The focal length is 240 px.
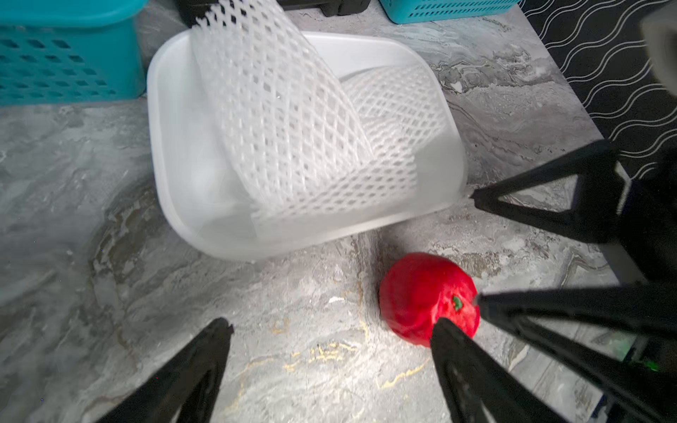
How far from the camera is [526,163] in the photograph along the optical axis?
0.351m

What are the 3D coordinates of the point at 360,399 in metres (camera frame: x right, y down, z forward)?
(0.023, 0.156, 0.197)

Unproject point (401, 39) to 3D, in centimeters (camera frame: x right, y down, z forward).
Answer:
(9.6, -21.5, 33.7)

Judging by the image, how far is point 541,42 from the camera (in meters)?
0.517

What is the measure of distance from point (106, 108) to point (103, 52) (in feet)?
0.247

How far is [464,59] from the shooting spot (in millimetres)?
372

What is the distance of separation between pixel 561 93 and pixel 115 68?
2.111 feet

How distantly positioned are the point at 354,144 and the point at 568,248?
0.362m

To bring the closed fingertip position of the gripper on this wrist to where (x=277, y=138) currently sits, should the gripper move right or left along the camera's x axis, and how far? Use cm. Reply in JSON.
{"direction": "left", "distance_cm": 3.8}

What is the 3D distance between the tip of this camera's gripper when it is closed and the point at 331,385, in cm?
13.4

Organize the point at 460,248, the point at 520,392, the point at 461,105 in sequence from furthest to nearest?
1. the point at 461,105
2. the point at 460,248
3. the point at 520,392

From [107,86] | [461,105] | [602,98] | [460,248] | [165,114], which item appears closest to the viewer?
[165,114]

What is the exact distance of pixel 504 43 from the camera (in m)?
0.423

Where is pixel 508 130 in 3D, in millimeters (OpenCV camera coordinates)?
(266, -99, 359)

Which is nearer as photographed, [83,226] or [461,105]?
[83,226]

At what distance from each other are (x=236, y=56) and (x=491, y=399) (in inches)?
8.09

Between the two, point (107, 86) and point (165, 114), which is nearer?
point (165, 114)

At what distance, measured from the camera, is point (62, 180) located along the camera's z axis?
0.573 feet

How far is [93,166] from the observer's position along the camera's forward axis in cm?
18.3

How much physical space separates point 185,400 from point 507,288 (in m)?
0.324

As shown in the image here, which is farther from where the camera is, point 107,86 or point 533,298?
point 107,86

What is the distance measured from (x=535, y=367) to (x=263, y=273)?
308 millimetres

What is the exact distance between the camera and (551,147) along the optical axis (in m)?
0.382

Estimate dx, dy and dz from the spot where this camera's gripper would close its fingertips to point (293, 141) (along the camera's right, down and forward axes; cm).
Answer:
(-2.8, -8.9, 6.8)

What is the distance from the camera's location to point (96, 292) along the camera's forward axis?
164 mm

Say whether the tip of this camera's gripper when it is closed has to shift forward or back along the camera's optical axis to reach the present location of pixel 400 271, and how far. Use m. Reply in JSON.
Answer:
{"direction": "forward", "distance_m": 0.104}

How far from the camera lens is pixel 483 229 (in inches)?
11.44
